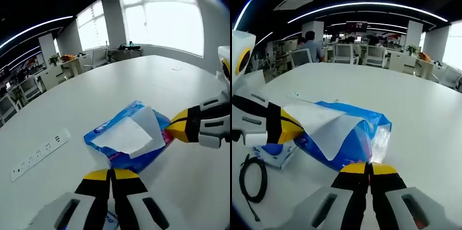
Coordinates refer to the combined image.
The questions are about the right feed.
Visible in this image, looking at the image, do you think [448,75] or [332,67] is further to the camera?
[448,75]

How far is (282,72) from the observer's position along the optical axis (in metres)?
3.286

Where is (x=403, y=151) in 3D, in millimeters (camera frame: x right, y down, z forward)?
(129, 86, 214)

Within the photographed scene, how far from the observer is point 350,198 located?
0.168 ft

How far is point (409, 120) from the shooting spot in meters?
0.291

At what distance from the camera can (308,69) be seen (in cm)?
76.1

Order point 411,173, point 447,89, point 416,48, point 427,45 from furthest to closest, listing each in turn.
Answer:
point 427,45 > point 416,48 > point 447,89 > point 411,173

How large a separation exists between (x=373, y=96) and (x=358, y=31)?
3417mm

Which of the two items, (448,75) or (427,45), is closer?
(448,75)

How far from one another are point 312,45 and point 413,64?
2631 mm

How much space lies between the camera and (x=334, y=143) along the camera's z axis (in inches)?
4.65

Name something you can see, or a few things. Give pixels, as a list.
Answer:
- cable [251,181]

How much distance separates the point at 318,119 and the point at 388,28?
6.312 m

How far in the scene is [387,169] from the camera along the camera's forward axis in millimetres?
83

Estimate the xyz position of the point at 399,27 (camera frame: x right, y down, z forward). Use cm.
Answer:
(247.9, -464.8, 369.5)

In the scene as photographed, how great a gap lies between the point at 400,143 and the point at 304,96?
38.9 centimetres

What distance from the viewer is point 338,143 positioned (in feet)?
0.384

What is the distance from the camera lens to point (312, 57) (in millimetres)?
1530
